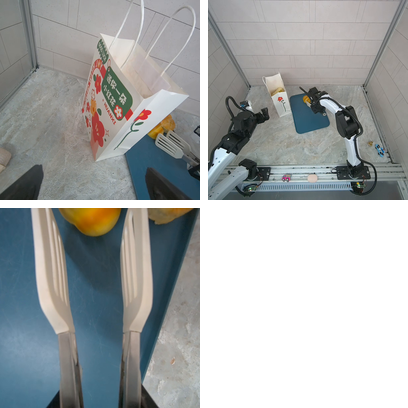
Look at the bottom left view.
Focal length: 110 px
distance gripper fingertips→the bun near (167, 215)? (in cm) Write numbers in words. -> Fifteen centimetres.
